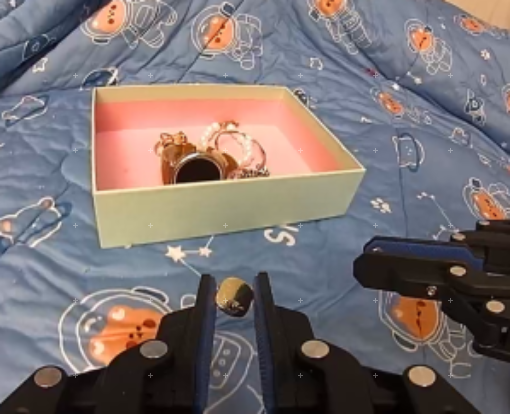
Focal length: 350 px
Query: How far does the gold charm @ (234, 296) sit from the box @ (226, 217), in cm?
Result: 12.0
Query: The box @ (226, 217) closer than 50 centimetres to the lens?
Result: yes
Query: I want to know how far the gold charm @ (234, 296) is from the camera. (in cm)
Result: 12.2
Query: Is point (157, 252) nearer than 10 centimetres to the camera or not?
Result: no
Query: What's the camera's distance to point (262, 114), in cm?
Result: 37.1
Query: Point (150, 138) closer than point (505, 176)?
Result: yes
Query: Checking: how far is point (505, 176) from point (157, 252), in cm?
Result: 47.4
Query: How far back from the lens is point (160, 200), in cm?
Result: 20.5
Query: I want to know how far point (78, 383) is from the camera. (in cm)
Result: 6.8
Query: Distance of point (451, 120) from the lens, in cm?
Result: 54.2
